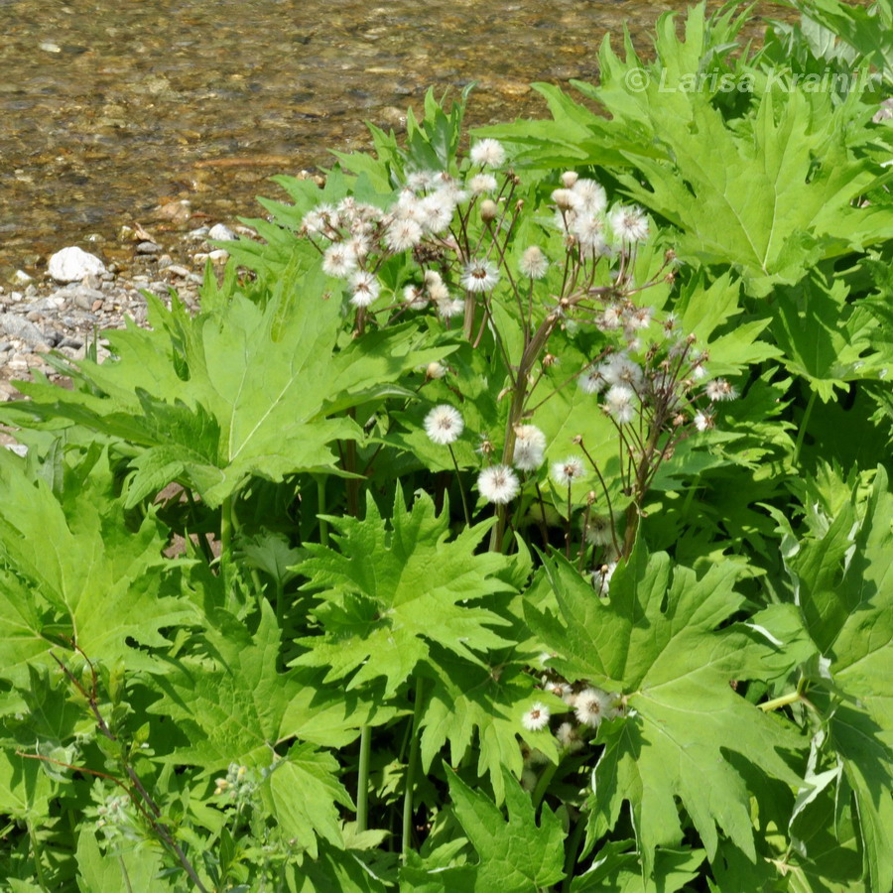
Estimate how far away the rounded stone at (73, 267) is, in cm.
517.2
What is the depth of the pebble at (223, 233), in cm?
549.6
